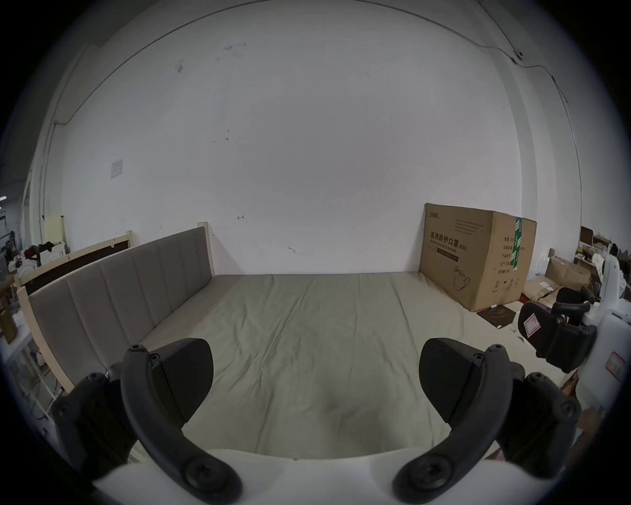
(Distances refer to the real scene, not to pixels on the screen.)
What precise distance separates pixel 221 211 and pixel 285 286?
2.154ft

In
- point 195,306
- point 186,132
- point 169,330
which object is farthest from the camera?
point 186,132

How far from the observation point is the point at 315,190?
1110 millimetres

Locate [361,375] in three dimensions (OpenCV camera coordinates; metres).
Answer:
(0.129, 0.347, 0.451)

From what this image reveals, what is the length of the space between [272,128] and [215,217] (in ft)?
2.27

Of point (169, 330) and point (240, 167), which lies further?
point (240, 167)

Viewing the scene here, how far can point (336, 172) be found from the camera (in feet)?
3.56

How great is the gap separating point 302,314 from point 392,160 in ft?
3.51

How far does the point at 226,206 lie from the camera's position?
3.670 ft

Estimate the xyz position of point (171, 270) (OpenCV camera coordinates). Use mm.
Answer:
(-710, 82, 744)

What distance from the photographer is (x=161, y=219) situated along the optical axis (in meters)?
1.12

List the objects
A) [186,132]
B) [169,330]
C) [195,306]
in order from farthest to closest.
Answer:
[186,132]
[195,306]
[169,330]

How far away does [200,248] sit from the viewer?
40.45 inches

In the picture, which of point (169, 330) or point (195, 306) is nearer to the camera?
point (169, 330)

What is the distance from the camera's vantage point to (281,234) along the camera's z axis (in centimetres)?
117.7

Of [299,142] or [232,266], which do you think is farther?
[232,266]

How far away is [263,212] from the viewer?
3.731 feet

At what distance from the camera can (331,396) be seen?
38.4 centimetres

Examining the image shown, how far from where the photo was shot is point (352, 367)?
480 millimetres

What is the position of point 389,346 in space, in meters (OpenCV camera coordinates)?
(0.253, 0.316, 0.557)

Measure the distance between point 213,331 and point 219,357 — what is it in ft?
0.52

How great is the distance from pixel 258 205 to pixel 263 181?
153 millimetres

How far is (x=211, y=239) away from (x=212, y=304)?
538 mm
